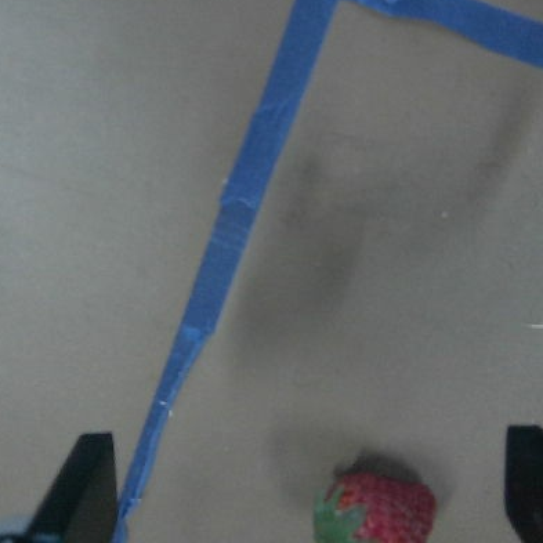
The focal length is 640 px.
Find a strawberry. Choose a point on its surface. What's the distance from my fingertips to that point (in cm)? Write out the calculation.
Where the fingertips would meet: pixel (306, 444), depth: about 16.0 cm
Strawberry: pixel (368, 507), depth: about 17.7 cm
Ahead = object depth - fingertip depth = 17.7 - 16.0 = 1.7 cm
Right of the fingertips: about 1.8 cm
Down from the fingertips: about 2.4 cm
Distance = sqrt(ahead^2 + right^2 + down^2) = sqrt(1.7^2 + 1.8^2 + 2.4^2) = 3.4 cm
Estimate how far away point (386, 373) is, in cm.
18.7
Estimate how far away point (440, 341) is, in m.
0.18
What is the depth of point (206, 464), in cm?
19.8
